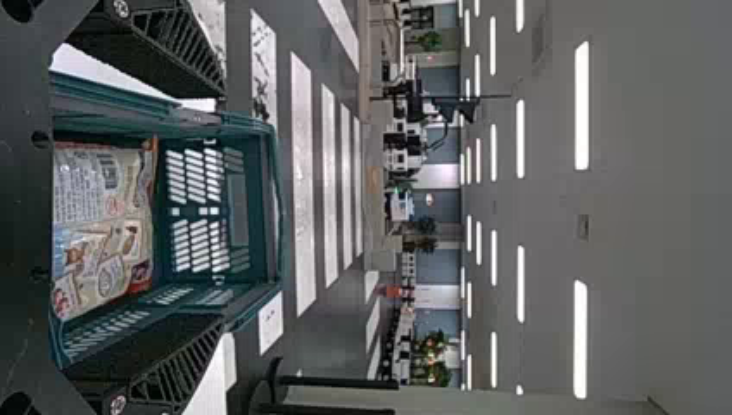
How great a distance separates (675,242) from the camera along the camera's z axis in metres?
2.420

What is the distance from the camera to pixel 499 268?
7897 millimetres

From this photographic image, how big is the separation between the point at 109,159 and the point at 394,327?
11473mm

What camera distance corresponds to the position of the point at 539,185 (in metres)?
5.213

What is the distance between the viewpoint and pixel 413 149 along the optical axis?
987.1 cm

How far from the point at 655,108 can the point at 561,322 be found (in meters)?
2.747

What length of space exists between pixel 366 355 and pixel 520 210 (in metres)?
3.777

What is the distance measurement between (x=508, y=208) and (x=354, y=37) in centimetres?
413.2

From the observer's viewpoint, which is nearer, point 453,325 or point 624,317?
point 624,317

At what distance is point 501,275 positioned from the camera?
7.651m

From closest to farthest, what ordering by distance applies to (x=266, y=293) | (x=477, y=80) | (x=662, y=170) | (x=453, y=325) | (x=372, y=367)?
(x=266, y=293) → (x=662, y=170) → (x=372, y=367) → (x=477, y=80) → (x=453, y=325)

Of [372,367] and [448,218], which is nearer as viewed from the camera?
[372,367]

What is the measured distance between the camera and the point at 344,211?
5.101 metres

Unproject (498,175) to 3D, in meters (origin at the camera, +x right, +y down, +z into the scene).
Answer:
(2.812, -0.646, 7.987)

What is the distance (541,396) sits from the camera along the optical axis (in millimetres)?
2756

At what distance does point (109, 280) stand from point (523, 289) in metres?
6.459

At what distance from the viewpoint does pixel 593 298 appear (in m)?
3.600

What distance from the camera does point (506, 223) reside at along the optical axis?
7.308 m

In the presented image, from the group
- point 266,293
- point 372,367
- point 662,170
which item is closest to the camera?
point 266,293

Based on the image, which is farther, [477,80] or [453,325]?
[453,325]

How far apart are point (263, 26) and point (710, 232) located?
3.050 meters

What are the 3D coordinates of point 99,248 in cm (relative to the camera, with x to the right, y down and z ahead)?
(-23.2, 3.7, 32.2)

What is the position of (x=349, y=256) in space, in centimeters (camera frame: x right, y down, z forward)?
(-24.1, 73.6, 542.0)
